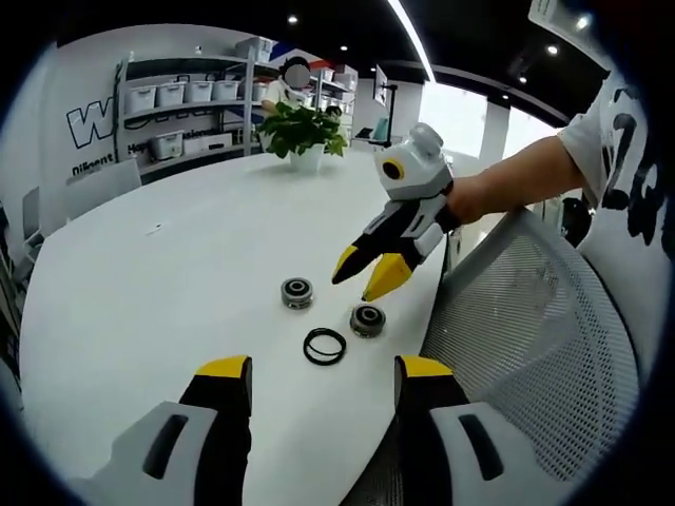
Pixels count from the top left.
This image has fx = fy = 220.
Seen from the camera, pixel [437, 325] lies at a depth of 30 centimetres.
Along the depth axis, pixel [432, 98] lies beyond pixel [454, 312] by 353 centimetres.
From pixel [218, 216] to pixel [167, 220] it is 15 centimetres.
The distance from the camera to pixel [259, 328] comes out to 25 centimetres.
